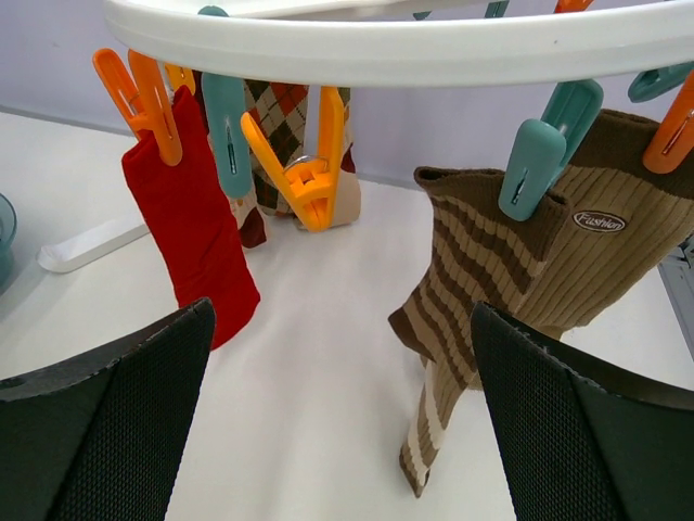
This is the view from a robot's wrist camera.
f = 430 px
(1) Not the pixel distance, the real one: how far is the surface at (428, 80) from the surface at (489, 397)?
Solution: About 9.4 cm.
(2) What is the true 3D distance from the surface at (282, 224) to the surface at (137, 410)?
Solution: About 47.6 cm.
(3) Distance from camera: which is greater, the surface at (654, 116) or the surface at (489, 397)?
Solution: The surface at (654, 116).
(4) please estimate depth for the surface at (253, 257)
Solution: About 52.2 cm.
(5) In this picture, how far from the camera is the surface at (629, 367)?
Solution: About 47.2 cm.
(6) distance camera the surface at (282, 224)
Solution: About 56.4 cm.
